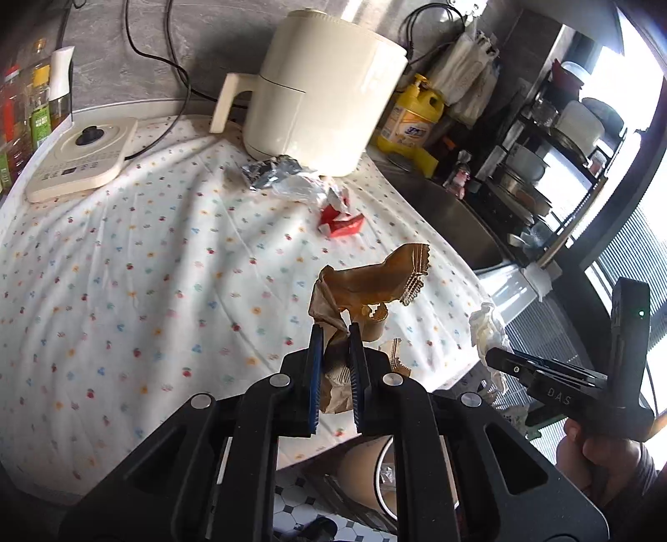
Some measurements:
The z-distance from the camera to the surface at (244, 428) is 5 cm.
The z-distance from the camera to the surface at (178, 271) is 20 cm.
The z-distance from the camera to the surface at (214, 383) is 16 cm.
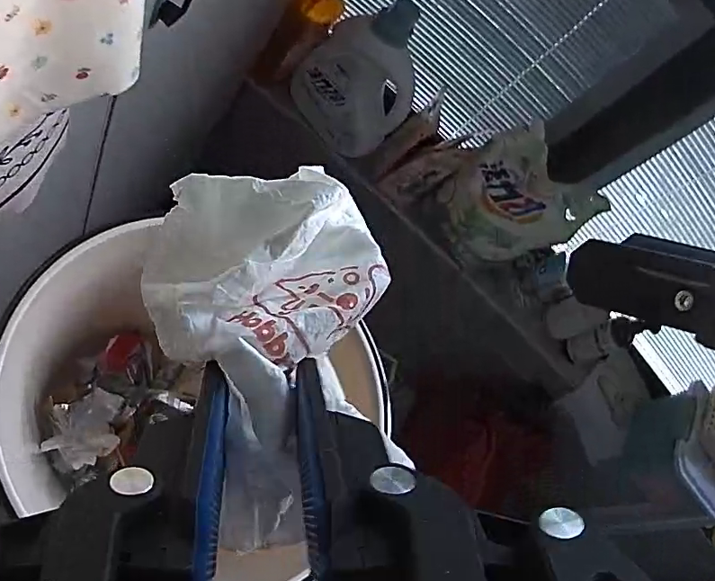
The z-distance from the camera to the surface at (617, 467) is 100 cm.
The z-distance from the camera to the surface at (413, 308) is 102 cm.
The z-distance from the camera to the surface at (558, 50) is 68 cm.
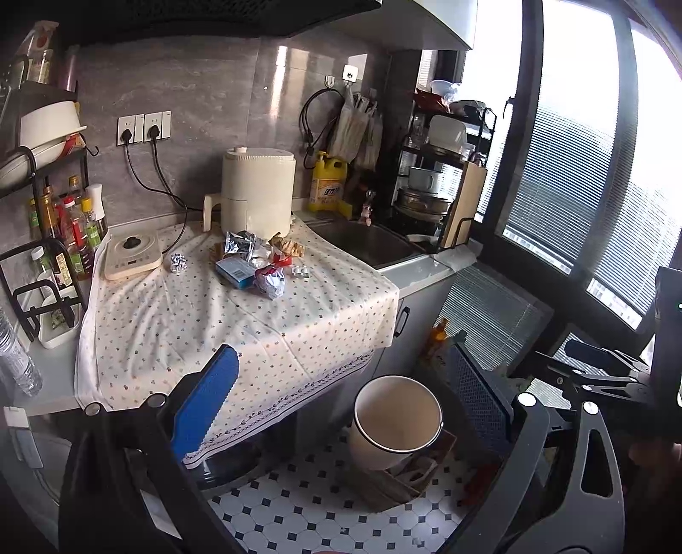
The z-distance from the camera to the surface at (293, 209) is 102 cm.
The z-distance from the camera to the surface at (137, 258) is 53 cm.
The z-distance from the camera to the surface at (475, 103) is 67 cm.
